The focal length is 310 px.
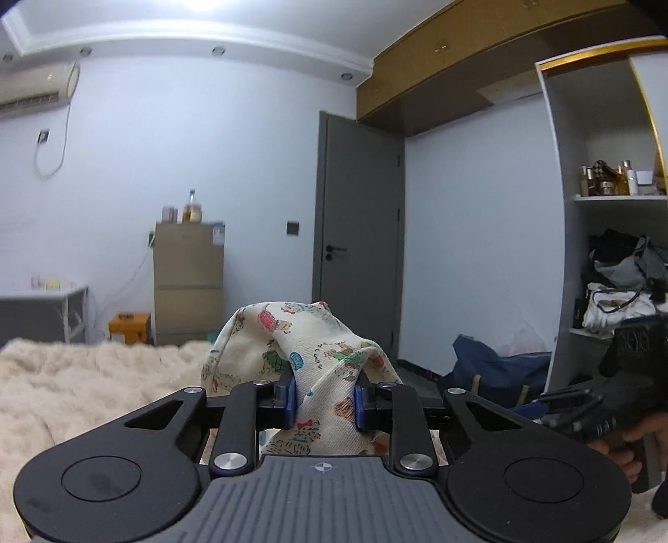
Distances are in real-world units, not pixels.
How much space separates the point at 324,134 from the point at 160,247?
1389 mm

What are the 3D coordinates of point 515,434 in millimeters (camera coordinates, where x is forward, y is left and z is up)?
(62, -49, -36)

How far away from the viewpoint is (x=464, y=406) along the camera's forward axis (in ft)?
0.269

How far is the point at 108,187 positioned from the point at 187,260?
865 mm

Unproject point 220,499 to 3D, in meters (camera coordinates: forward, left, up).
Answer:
(0.047, 0.019, -0.039)

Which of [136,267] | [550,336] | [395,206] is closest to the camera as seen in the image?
[550,336]

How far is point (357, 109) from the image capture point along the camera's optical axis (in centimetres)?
213.4

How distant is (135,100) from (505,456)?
8.121 feet

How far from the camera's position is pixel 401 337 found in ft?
7.751

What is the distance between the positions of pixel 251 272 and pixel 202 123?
1108 mm

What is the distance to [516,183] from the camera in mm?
1438

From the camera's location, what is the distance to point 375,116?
6.550 ft

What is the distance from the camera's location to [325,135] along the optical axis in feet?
6.722

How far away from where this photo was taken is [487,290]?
1.661 m

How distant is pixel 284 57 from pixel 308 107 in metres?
0.452

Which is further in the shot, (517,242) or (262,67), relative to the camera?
(262,67)

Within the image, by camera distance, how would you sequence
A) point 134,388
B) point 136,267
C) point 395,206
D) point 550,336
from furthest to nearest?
point 395,206
point 136,267
point 550,336
point 134,388

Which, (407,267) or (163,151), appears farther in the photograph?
(407,267)

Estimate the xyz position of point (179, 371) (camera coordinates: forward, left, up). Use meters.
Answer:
(0.751, 0.387, -0.212)

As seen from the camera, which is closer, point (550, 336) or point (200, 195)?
point (550, 336)

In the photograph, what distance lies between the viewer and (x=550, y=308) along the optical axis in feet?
4.209

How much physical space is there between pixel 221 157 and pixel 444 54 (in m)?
1.560

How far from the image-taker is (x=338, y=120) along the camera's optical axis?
2.067m
